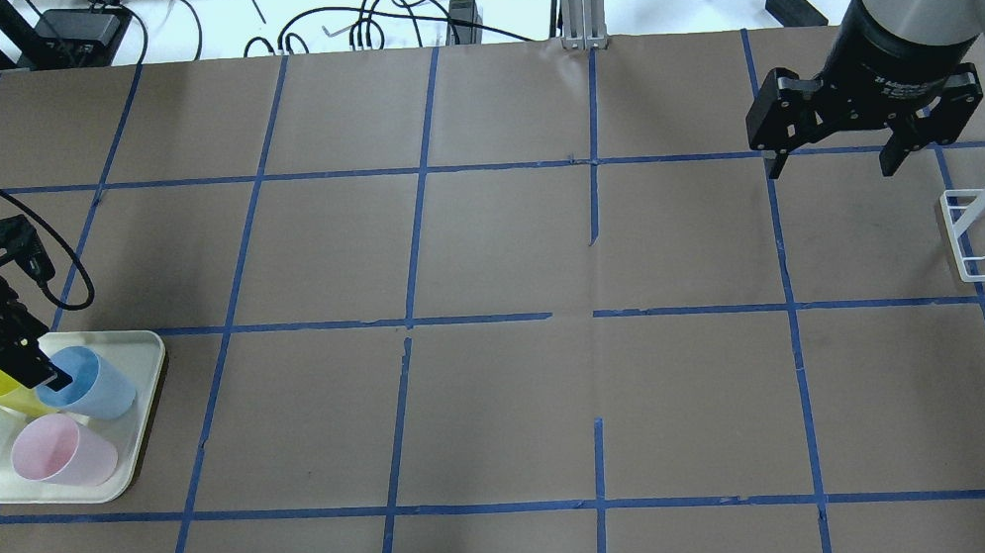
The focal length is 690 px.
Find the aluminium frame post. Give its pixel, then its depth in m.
(583, 18), 1.010 m
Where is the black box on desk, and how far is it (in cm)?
(66, 38), 122.1 cm
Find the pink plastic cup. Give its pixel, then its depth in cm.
(54, 448), 80.5 cm
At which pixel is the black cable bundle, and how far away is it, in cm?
(372, 12), 118.7 cm
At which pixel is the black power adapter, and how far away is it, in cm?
(784, 3), 117.0 cm
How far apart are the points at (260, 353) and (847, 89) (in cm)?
75.3
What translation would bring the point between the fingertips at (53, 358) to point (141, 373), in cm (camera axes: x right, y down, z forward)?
5.7, 2.2, 7.0
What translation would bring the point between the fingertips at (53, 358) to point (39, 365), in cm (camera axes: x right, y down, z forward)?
4.9, 0.3, -8.4
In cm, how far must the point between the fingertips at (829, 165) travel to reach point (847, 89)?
12.7
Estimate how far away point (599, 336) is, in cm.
86.9
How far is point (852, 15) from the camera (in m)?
0.414
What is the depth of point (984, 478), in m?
0.773
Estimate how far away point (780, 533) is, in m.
0.766
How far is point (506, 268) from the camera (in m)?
0.916
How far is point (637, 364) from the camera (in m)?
0.854
